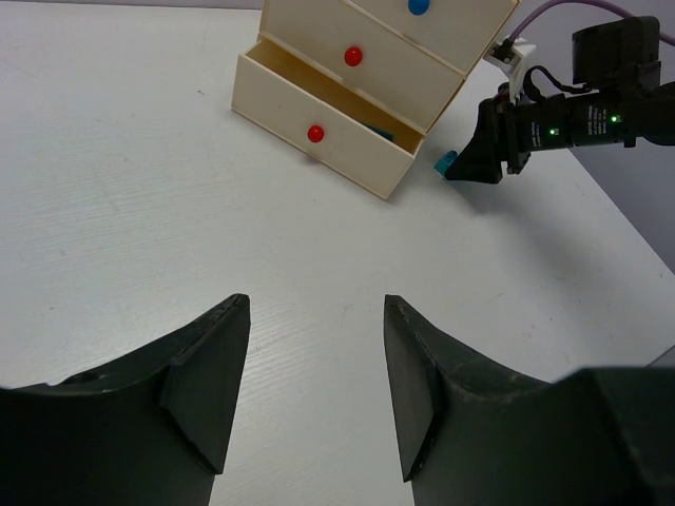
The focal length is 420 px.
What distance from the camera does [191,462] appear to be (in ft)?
0.294

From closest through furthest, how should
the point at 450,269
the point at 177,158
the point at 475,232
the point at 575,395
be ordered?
the point at 575,395 → the point at 177,158 → the point at 450,269 → the point at 475,232

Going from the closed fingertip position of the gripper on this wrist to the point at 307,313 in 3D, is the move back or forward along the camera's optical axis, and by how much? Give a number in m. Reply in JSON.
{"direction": "forward", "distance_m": 0.260}

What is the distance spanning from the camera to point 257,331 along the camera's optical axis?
0.385m

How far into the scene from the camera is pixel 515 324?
1.594 ft

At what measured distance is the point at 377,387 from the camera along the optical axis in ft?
1.293

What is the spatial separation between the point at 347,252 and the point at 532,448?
1.370 feet

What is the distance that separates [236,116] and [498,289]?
38.5 cm

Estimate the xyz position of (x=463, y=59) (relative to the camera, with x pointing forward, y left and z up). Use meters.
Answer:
(0.398, -0.130, 0.192)

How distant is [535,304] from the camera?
1.680 ft

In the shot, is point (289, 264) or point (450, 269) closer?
point (289, 264)

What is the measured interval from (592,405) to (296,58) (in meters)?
0.510

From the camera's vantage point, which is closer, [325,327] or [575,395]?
[575,395]

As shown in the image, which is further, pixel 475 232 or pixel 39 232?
pixel 475 232

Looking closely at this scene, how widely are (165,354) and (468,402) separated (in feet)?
0.210

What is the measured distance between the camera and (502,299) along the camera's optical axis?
0.499m

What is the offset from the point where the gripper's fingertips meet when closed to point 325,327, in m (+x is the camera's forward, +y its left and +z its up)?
(0.258, -0.001, -0.052)

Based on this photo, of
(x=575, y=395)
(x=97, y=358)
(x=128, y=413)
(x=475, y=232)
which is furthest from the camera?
(x=475, y=232)

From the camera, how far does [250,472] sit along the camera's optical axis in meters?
0.325

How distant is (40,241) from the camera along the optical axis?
14.25 inches

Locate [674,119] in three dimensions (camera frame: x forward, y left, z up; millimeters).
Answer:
(368, -310, 123)

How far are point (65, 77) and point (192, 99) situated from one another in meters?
0.135

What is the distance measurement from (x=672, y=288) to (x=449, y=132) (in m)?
0.410

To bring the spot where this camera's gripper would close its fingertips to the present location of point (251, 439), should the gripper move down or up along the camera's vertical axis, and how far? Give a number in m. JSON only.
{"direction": "down", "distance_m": 0.133}

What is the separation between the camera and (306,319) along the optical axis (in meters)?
0.406

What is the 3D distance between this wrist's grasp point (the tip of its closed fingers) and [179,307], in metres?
0.260

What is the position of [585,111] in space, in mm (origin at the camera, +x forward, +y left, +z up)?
(421, -264, 150)
